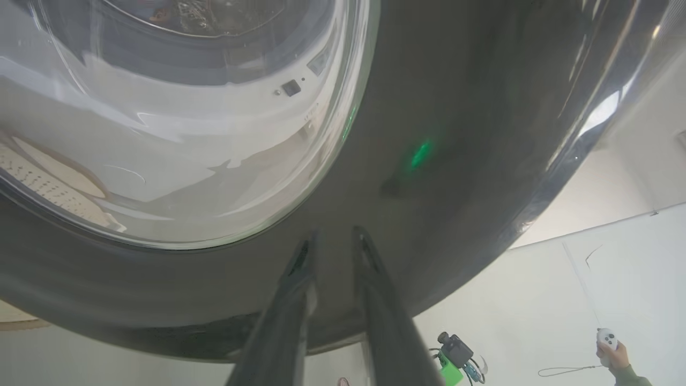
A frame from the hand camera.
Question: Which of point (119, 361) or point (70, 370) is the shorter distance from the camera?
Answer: point (70, 370)

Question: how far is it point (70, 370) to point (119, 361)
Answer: 7.7 centimetres

